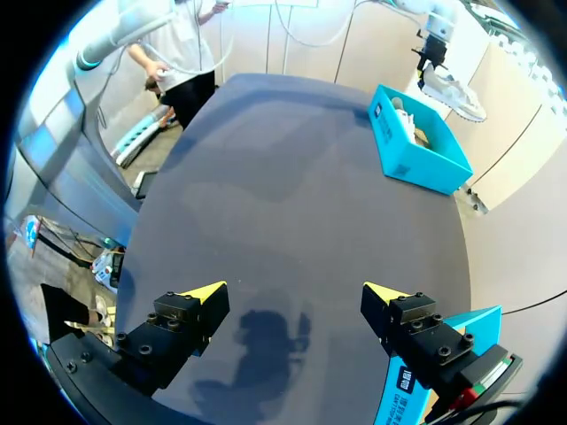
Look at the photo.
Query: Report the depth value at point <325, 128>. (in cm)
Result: 54.7 centimeters
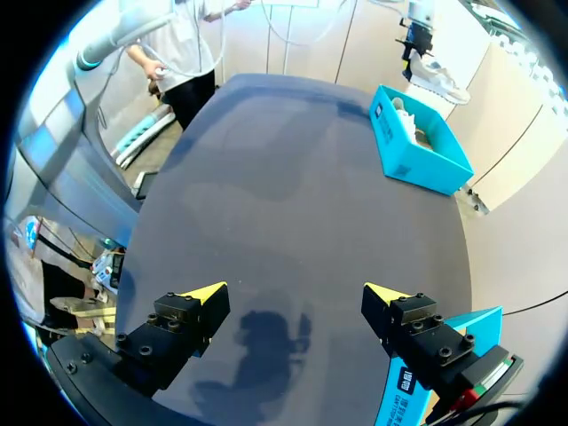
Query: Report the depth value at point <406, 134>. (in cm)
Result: 37.4 centimeters
